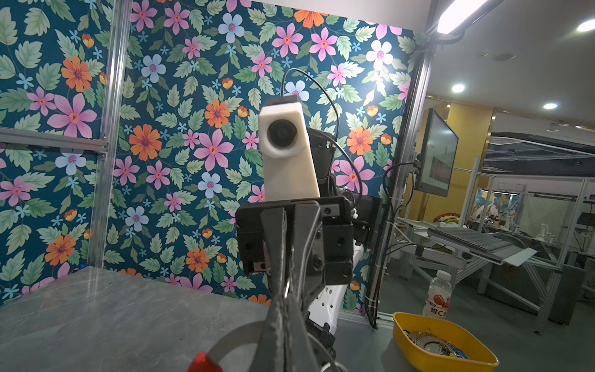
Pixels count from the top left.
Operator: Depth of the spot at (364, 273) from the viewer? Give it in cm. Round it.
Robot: 74 cm.
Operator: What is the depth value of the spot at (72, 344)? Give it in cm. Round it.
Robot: 45 cm.
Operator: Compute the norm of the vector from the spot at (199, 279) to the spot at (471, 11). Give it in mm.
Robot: 1076 mm.
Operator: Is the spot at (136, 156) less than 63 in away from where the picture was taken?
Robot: Yes.
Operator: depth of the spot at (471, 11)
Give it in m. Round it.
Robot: 0.48 m.
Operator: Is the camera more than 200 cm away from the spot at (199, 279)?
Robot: No.
